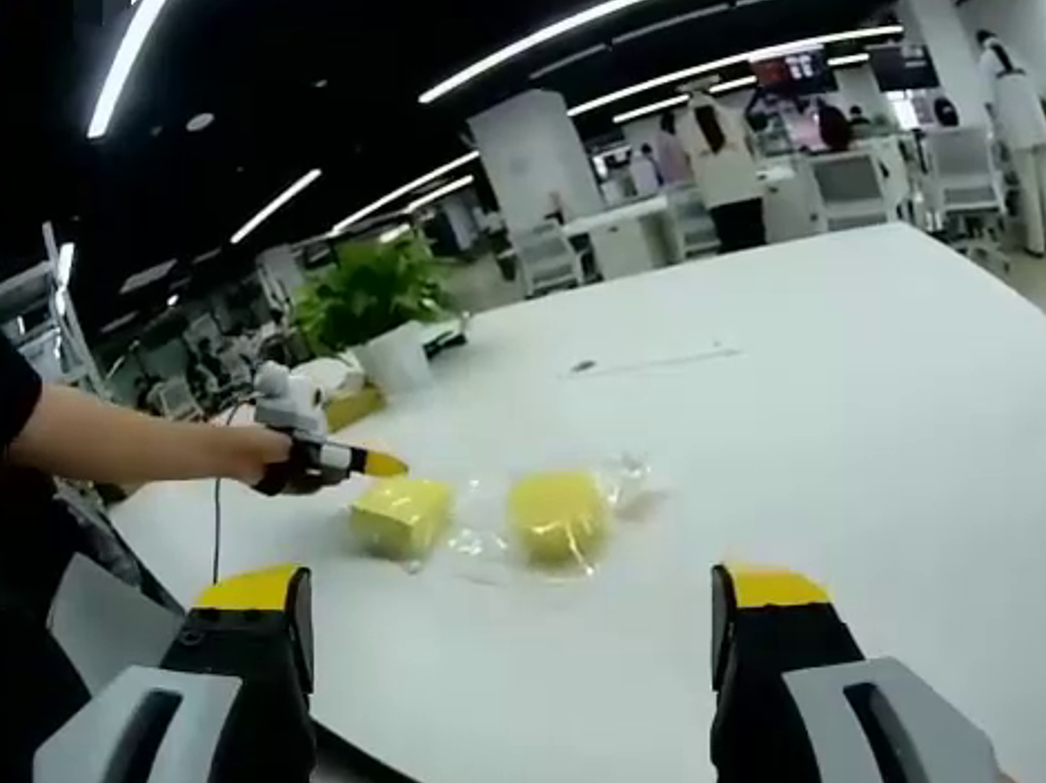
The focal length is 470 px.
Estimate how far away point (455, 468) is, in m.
0.56
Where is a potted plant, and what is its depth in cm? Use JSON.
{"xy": [368, 303], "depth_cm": 87.8}
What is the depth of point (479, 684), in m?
0.26
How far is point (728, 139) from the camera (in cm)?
223.5
